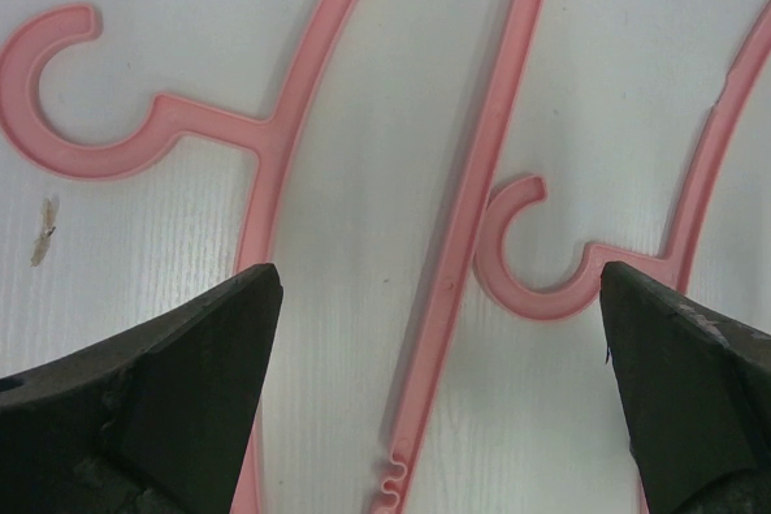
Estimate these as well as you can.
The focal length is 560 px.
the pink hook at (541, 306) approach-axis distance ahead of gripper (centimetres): 6.9
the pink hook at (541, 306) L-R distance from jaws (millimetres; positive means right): 54
